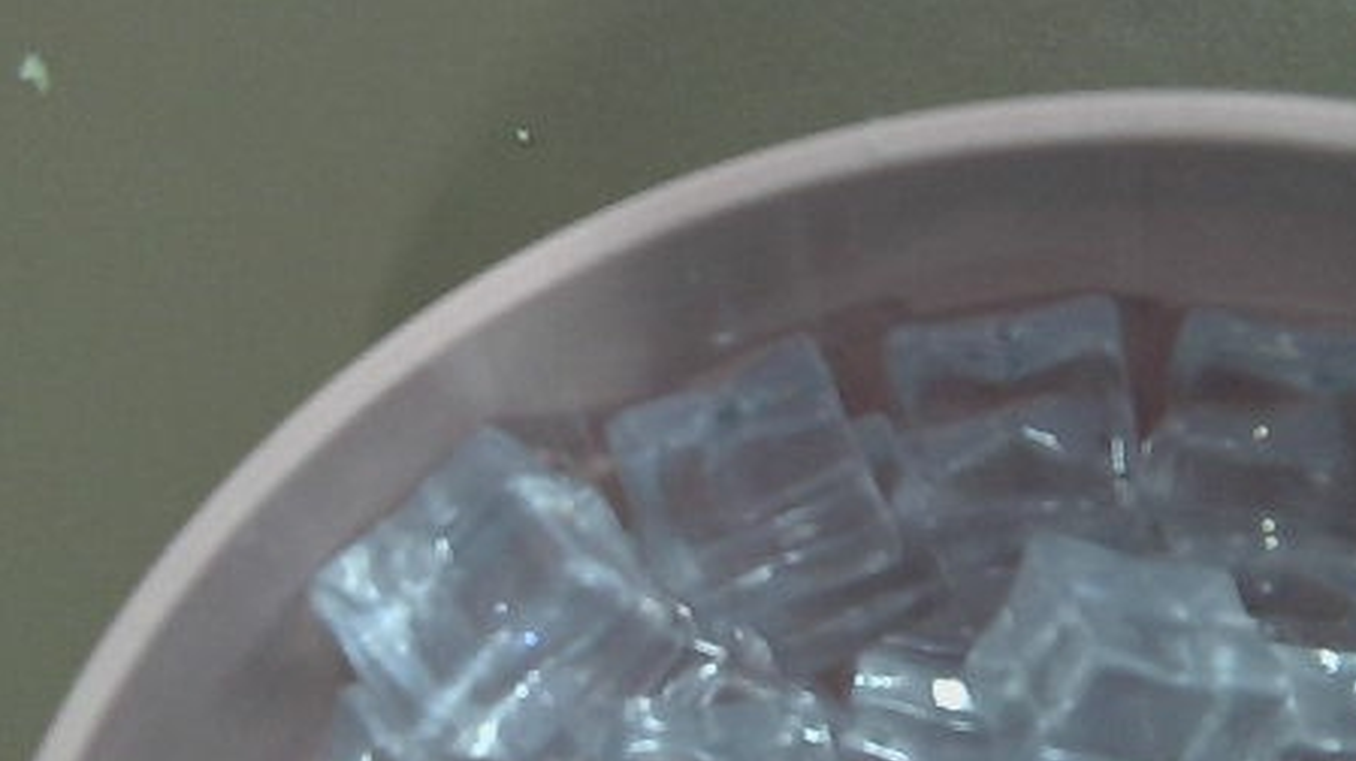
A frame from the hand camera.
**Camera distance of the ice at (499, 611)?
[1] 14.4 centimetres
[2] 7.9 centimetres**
1

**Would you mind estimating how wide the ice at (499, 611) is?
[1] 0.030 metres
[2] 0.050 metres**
1

